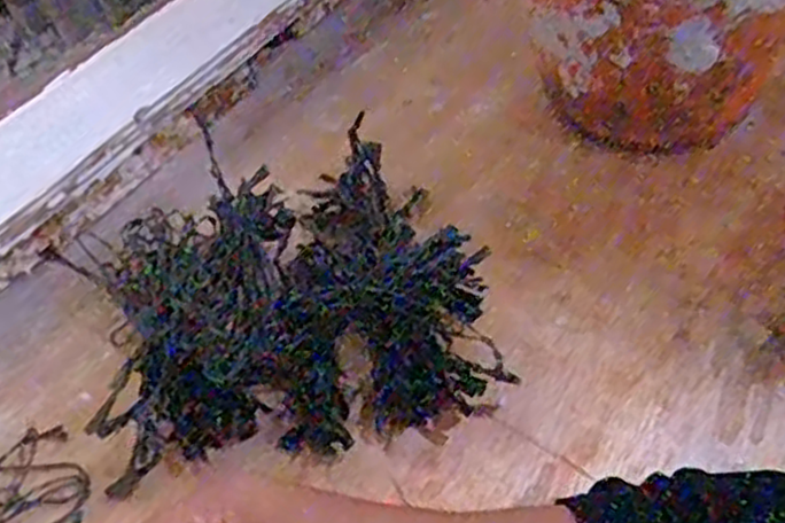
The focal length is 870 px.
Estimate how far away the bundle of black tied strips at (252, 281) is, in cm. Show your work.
Opposite edges: (109, 337), (486, 248)
True size ≈ 22.4 cm
Size in the image = √((486 - 109)² + (337 - 248)²) = 387 px
Distance from the camera = focal length × true size / size in the image = 870 × 22.4 / 387 = 50.4 cm
